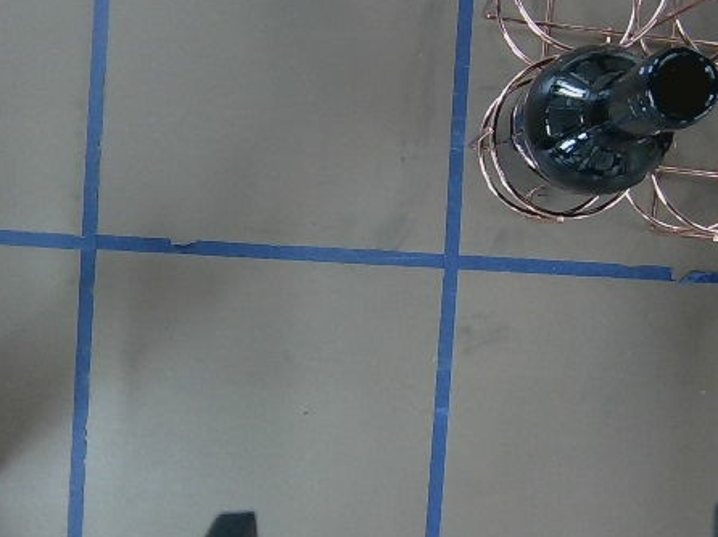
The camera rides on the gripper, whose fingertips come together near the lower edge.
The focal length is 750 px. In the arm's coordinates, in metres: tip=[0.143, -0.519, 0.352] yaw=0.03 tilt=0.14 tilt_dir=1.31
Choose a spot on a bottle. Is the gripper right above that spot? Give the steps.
Bottle: pixel (599, 113)
Spot straight below the gripper: (424, 344)
Gap right in the image ~ 0.071 m
Gap up in the image ~ 0.118 m
Image right, in the arm's axes = (cos(yaw), sin(yaw)) = (cos(0.03), sin(0.03)) = (1.000, 0.030)
Image up, in the arm's axes = (-sin(yaw), cos(yaw)) = (-0.030, 1.000)
Move = gap right * image right + gap up * image up = 0.071 * (1.000, 0.030) + 0.118 * (-0.030, 1.000) = (0.067, 0.120) m
Target = tip + move = (0.143, -0.519) + (0.067, 0.120) = (0.210, -0.399) m
Distance to move = sqrt(0.067**2 + 0.120**2) = 0.137 m
Lined up (within 0.02 m)? 0.137 >= 0.02, so no
